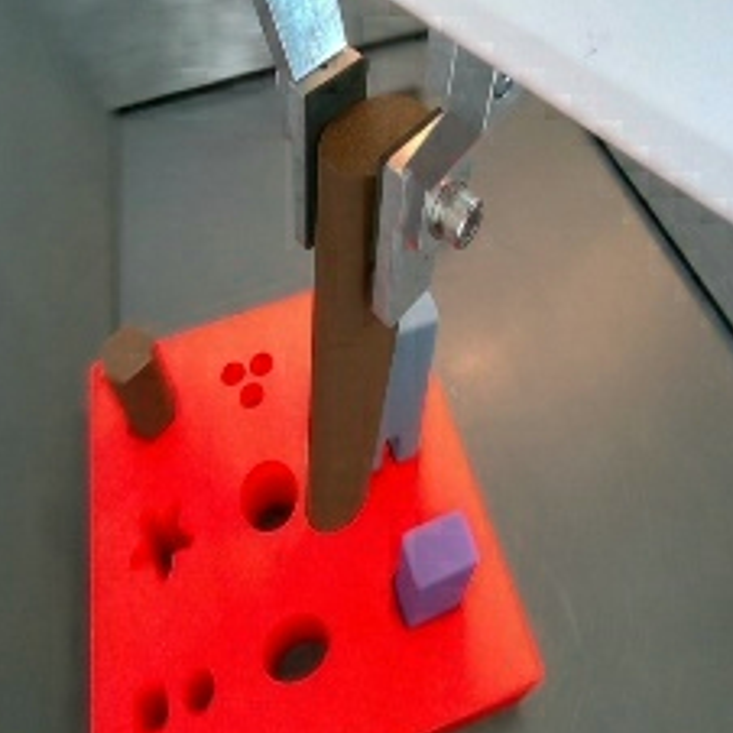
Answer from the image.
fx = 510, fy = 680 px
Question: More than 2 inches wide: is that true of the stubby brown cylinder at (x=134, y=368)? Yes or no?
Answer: No

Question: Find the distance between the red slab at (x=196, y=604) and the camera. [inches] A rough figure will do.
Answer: 11 inches

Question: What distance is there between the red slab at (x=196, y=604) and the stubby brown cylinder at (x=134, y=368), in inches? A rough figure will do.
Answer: 4 inches

